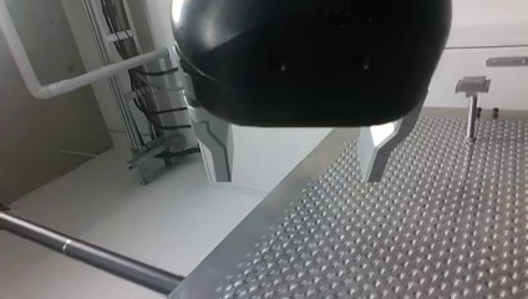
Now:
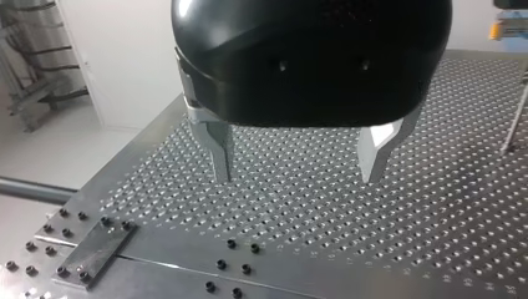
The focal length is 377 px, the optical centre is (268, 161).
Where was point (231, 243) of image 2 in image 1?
out of view
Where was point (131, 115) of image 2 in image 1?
[237, 173]
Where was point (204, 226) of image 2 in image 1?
out of view
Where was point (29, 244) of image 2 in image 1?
out of view
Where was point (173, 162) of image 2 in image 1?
[296, 254]
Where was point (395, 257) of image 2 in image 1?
out of view
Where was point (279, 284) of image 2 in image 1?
out of view
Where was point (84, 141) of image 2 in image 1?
[191, 197]
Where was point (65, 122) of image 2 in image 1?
[176, 177]
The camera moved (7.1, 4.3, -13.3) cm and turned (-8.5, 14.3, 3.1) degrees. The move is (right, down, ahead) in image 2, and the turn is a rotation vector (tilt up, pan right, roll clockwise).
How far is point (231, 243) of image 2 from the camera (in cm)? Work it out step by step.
Match in image 1: out of view, so can't triangulate
Depth ≈ 44.6 cm
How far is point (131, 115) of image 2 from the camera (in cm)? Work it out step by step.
Match in image 1: (237, 173)
Lens distortion: small
Corrected for the turn = (237, 173) rotated by (8.5, -14.3, -3.1) degrees = (137, 120)
Disparity in x = 137 - 131 = 6 px, too small to triangulate
Depth ≈ 192.5 cm
